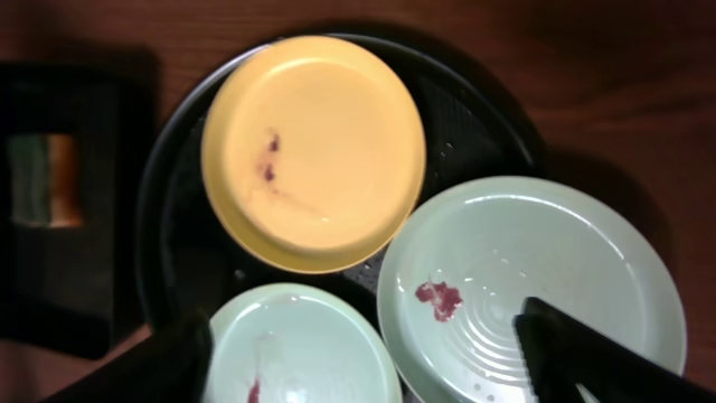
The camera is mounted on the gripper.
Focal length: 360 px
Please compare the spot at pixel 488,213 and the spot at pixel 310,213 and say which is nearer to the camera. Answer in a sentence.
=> That would be the spot at pixel 488,213.
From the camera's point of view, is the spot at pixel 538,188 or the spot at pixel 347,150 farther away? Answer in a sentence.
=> The farther one is the spot at pixel 347,150.
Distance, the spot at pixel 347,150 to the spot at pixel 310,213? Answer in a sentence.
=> That's roughly 0.062 meters.
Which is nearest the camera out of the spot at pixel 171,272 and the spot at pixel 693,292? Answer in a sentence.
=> The spot at pixel 693,292 is closer to the camera.
